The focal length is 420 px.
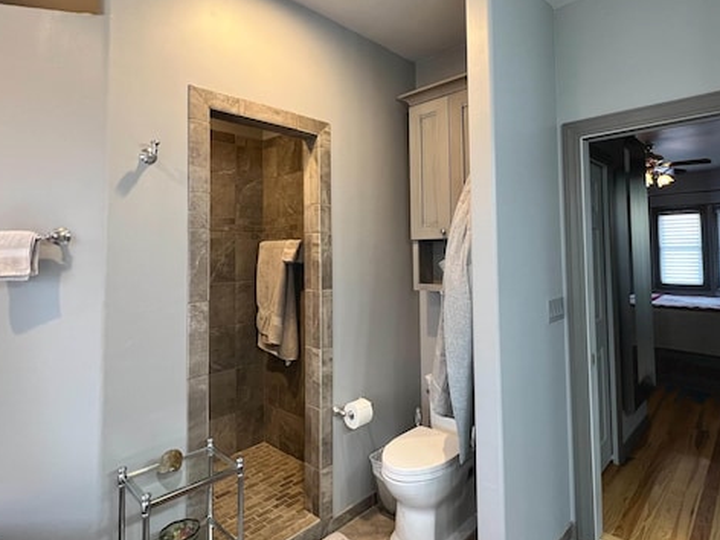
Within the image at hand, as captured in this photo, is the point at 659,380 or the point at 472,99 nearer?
the point at 472,99

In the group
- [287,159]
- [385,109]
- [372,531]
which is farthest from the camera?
[287,159]

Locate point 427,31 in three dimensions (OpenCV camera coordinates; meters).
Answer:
(0.40, -1.35, 2.45)

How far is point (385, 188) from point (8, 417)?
6.55 feet

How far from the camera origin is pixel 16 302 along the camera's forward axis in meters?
1.52

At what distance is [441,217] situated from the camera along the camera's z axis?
2427 millimetres

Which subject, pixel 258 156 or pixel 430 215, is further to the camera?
pixel 258 156

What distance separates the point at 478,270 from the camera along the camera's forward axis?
5.39 feet

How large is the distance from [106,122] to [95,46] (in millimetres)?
273

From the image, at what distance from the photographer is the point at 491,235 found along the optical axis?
5.25 feet

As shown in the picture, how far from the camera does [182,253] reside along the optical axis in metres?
1.78

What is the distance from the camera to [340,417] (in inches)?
88.6

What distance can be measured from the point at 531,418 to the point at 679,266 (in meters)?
5.52

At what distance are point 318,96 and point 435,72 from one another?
918mm

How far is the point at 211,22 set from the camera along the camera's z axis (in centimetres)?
191

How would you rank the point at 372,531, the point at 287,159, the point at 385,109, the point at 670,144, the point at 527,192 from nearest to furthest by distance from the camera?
1. the point at 527,192
2. the point at 372,531
3. the point at 385,109
4. the point at 287,159
5. the point at 670,144

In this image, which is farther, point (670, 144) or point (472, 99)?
point (670, 144)

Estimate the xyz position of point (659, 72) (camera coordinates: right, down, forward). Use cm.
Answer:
(135, -88, 184)

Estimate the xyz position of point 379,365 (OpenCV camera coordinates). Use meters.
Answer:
(0.12, 0.58, 2.47)

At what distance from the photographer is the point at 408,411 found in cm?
263

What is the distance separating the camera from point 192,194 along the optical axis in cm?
182

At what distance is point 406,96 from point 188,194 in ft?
4.64

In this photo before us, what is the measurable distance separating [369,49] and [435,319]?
1.69 m
